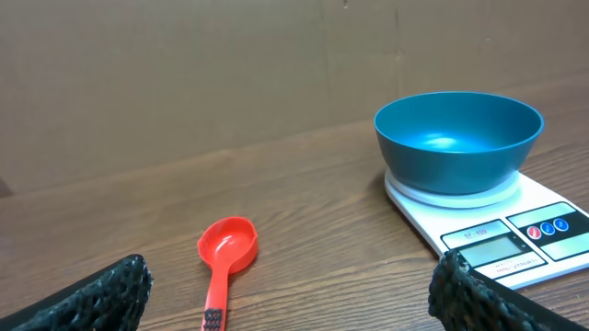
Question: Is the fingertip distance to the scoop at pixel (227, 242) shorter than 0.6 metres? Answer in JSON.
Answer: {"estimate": true}

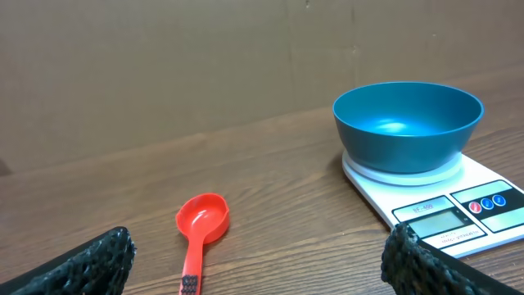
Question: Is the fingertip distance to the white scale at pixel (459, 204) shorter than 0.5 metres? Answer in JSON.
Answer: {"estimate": true}

